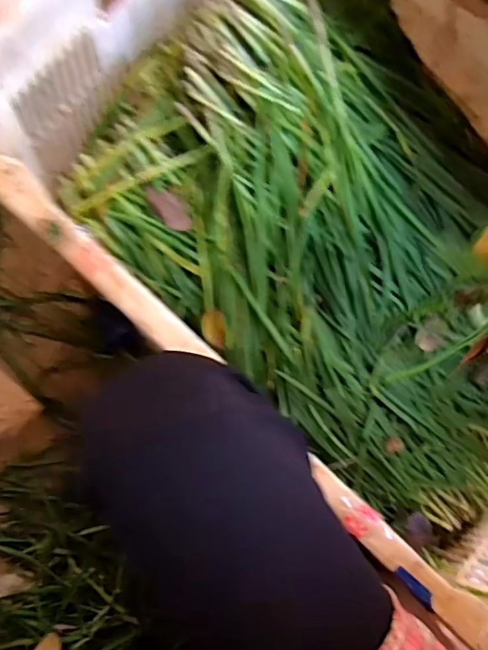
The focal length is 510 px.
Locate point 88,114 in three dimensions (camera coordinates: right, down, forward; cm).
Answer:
(-15.5, -18.5, 58.0)

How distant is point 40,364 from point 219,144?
0.399 meters

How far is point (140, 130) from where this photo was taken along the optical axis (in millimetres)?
550

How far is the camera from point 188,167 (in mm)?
559

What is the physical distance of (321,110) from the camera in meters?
0.540

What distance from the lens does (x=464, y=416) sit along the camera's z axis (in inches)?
24.78

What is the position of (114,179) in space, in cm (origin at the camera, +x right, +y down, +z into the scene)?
(-12.4, -11.9, 53.9)

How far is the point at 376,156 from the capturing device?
0.568 m

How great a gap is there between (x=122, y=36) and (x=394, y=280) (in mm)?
349

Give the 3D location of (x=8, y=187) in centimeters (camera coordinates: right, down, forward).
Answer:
(-17.2, -8.6, 41.0)

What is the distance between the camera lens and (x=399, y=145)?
0.587m

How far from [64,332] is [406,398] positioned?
0.475m

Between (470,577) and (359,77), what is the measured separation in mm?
523

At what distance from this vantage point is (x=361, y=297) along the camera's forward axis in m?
0.589

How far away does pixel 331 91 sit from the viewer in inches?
20.99

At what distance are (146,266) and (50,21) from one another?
196 mm

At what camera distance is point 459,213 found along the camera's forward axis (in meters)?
0.625

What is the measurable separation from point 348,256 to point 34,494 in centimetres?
51.6
